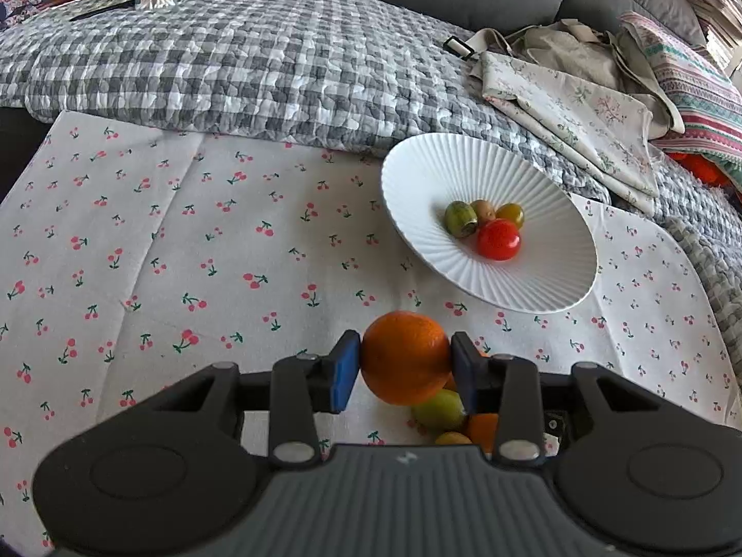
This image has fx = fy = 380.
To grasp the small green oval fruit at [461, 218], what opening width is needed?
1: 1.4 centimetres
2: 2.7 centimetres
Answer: 2
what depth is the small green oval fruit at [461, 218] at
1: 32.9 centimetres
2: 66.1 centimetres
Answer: 1
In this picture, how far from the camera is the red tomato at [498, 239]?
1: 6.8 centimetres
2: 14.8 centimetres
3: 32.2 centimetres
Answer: 3
